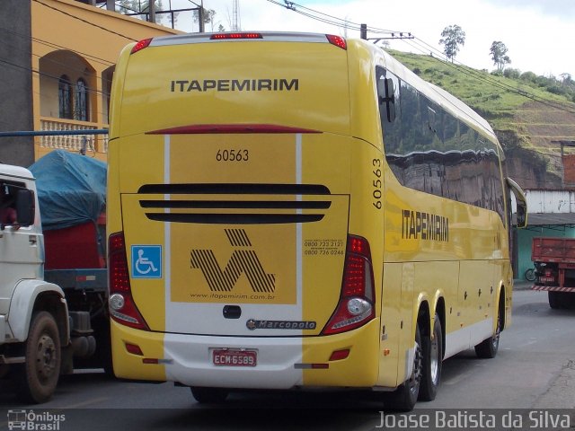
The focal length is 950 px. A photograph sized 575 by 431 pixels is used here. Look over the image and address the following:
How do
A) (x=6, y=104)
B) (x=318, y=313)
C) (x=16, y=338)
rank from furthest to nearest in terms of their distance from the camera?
(x=6, y=104) > (x=16, y=338) > (x=318, y=313)

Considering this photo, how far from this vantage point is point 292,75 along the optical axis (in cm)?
862

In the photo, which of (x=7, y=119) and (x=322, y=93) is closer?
(x=322, y=93)

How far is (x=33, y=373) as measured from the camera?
10.8m

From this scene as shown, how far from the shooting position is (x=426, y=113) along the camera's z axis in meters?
11.1

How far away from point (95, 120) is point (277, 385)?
2236cm

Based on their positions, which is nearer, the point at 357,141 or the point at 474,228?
the point at 357,141

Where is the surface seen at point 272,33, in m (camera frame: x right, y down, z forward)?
(-0.14, -1.71, 8.91)

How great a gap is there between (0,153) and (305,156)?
1883cm

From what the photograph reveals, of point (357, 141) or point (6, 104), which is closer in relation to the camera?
point (357, 141)

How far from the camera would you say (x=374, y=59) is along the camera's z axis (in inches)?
351

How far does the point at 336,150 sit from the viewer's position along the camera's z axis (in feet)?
27.7

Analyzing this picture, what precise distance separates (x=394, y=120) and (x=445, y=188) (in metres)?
2.68

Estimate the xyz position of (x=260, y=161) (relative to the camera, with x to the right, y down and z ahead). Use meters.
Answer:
(-0.24, -0.49, 8.50)

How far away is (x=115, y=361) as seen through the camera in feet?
28.9

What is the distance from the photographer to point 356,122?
848 centimetres

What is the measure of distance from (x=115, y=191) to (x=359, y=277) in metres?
2.44

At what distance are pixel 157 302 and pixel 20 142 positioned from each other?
723 inches

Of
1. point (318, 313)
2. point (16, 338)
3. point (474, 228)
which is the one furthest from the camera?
point (474, 228)

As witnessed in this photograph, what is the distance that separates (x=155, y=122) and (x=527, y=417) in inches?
193

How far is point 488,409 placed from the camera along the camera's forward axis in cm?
1050

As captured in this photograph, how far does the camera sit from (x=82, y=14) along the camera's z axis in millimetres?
27531

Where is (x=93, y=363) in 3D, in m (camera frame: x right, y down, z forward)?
(-2.72, 2.08, 13.35)
